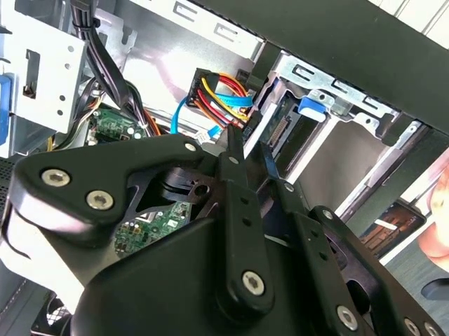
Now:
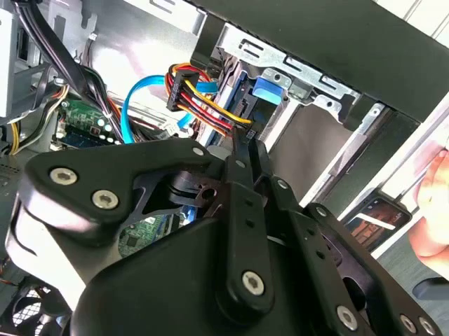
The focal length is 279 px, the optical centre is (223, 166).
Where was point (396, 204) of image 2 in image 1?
[410, 208]
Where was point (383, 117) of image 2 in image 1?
[419, 133]
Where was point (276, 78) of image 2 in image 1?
[321, 97]
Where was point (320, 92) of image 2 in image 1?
[361, 111]
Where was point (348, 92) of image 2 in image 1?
[388, 111]
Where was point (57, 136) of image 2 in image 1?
[89, 144]
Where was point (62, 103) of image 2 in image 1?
[94, 113]
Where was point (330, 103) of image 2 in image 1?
[368, 120]
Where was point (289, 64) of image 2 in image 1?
[336, 87]
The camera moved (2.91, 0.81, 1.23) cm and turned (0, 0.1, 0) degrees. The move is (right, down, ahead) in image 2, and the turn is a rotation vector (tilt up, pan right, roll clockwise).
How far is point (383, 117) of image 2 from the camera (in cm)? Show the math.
Match in image 1: (419, 133)
Lens distortion: small
With the camera's turn undone = (419, 133) rotated by (0, -0.1, 0) degrees = (418, 133)
Parallax in x = 418 − 383 = 35 px
Pixels from centre = 418 − 223 = 195 px
Depth = (focal length × move right − pixels from centre × move ahead) / parallax = (279 × 2.91 − 195 × 1.23) / 35 = (811.89 − 239.85) / 35 = 572.04 / 35 = 16.3 cm
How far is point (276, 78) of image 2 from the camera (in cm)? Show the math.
Match in image 1: (321, 97)
Lens distortion: small
With the camera's turn undone = (321, 97) rotated by (0, -0.1, 0) degrees = (320, 97)
Parallax in x = 320 − 276 = 44 px
Pixels from centre = 320 − 223 = 97 px
Depth = (focal length × move right − pixels from centre × move ahead) / parallax = (279 × 2.91 − 97 × 1.23) / 44 = (811.89 − 119.31) / 44 = 692.58 / 44 = 15.7 cm
